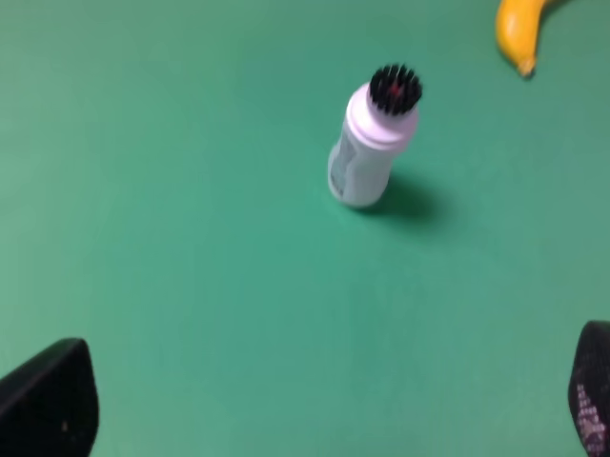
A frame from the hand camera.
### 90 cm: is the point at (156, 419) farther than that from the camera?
no

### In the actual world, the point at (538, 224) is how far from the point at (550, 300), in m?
0.057 m

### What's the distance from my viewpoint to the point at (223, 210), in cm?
42.9 cm

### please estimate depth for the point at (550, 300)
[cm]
42.5 cm

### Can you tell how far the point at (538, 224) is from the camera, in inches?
17.3 in

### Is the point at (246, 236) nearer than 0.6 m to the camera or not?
yes

